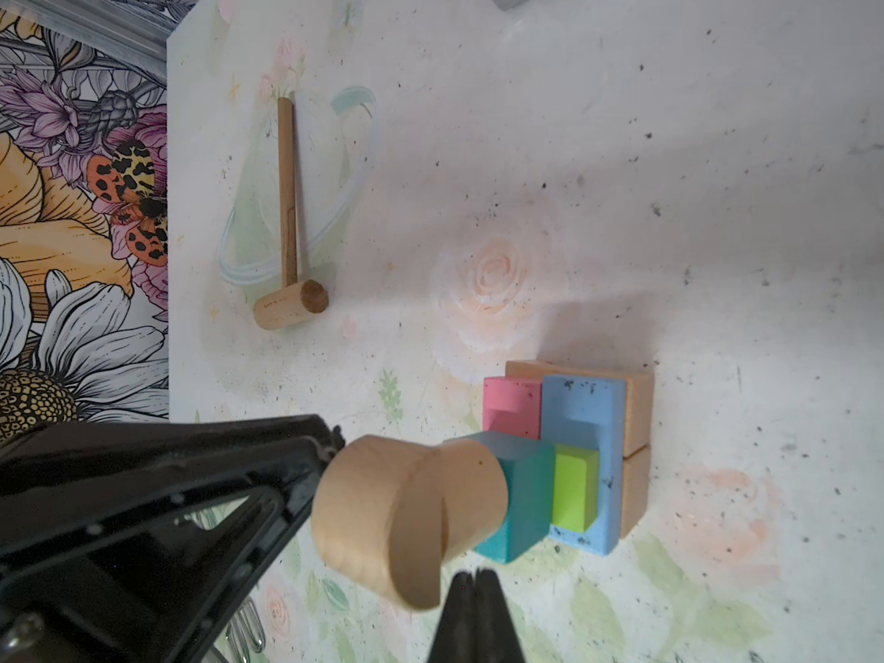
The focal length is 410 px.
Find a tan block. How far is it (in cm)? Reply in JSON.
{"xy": [635, 476], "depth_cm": 16.8}
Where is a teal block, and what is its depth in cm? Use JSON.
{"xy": [524, 455], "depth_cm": 13.2}
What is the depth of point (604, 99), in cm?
19.2
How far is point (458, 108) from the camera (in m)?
0.245
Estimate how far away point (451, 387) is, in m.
0.252
